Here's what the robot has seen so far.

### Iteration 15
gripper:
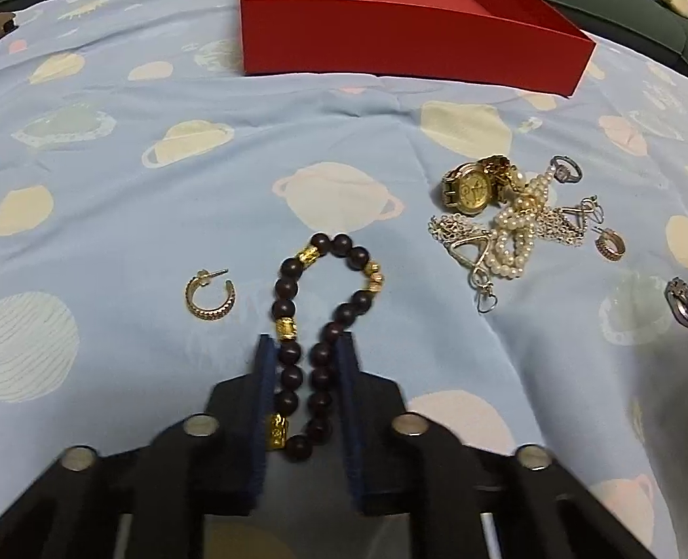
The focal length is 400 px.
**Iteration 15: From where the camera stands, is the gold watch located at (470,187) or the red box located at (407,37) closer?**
the gold watch


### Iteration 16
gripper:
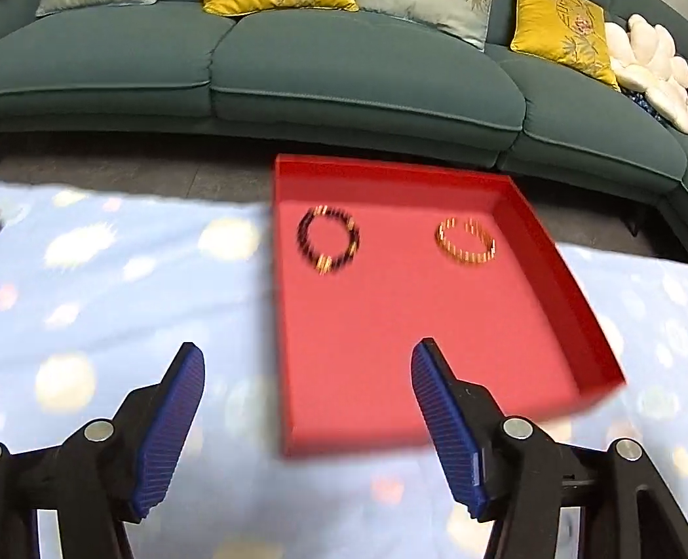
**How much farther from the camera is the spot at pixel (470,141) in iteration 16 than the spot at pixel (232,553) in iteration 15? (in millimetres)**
759 mm

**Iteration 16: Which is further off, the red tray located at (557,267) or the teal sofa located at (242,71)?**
the teal sofa

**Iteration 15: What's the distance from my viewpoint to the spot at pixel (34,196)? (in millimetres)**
146 mm

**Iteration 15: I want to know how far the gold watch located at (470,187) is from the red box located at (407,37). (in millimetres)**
106 mm

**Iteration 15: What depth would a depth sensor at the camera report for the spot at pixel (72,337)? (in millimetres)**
118 mm

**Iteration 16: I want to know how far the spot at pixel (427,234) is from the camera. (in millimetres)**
375 mm

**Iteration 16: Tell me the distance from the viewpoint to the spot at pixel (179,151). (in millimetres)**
1042 mm

